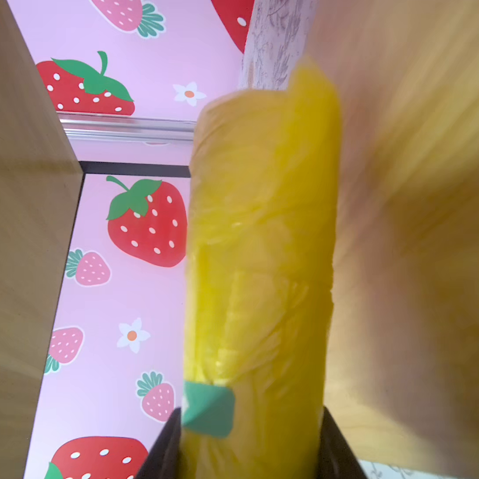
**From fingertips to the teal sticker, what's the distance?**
~3.1cm

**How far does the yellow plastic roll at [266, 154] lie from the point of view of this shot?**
~7.6cm

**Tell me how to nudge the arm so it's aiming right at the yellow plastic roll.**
Right by 0.4cm, up by 7.6cm

